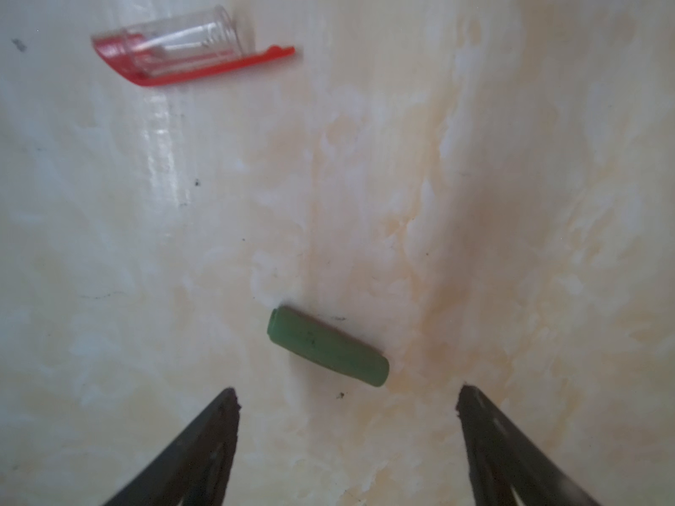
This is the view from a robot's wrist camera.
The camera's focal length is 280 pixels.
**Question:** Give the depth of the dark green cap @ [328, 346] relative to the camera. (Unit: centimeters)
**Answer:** 12.0 cm

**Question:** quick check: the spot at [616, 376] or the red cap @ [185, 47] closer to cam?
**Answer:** The red cap @ [185, 47]

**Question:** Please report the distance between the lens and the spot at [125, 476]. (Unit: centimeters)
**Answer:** 16.3 cm

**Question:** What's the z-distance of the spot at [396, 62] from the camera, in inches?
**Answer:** 3.4 in

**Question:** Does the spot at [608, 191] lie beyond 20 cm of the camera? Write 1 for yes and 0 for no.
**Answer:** 0

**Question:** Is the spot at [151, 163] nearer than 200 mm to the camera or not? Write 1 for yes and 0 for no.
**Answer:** 1

